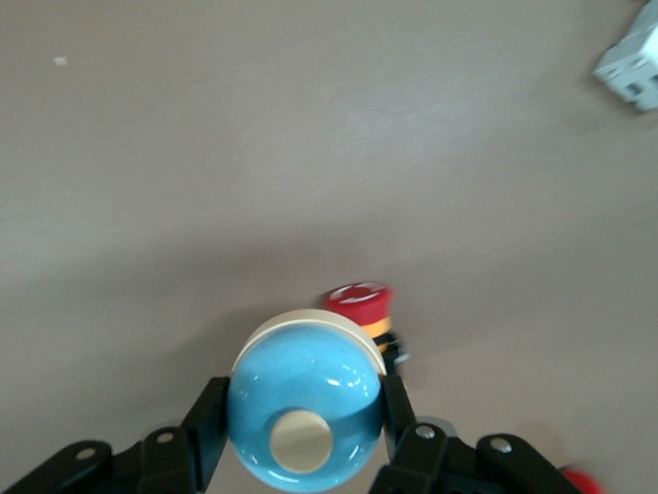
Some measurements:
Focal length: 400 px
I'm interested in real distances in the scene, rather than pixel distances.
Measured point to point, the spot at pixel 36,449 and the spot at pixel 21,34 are 246 mm apart.
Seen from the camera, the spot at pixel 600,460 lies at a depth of 274 mm.
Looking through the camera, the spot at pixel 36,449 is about 248 mm away.
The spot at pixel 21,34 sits 218 mm from the camera.
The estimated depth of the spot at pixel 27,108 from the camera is 223 mm.
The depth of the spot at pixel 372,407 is 133 mm.
